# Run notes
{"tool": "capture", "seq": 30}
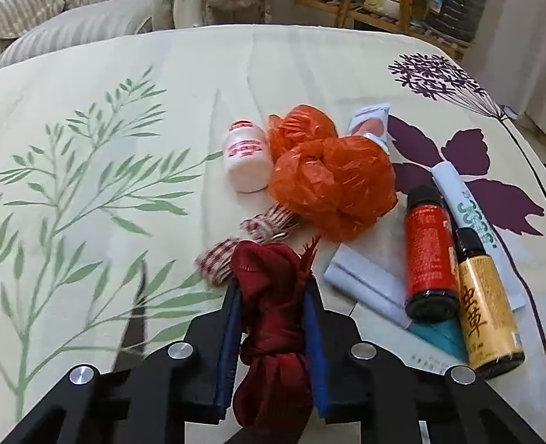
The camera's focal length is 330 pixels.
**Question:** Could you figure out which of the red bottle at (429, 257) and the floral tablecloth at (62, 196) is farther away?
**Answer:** The floral tablecloth.

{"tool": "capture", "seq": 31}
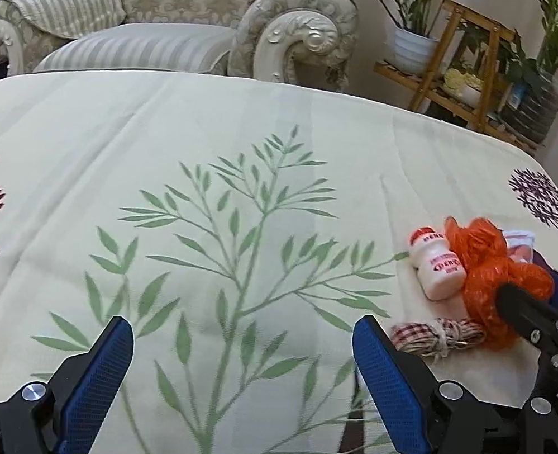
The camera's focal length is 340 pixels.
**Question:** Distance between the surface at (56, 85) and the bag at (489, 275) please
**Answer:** 44.3 centimetres.

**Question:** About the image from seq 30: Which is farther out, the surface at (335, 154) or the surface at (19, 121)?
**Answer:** The surface at (19, 121).

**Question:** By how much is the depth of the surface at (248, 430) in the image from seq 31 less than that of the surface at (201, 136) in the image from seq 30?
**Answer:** 8.2 centimetres.

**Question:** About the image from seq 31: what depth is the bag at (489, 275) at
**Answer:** 15.1 centimetres.

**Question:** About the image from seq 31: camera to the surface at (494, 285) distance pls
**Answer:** 14.6 centimetres.

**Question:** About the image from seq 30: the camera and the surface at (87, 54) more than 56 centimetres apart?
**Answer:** No.

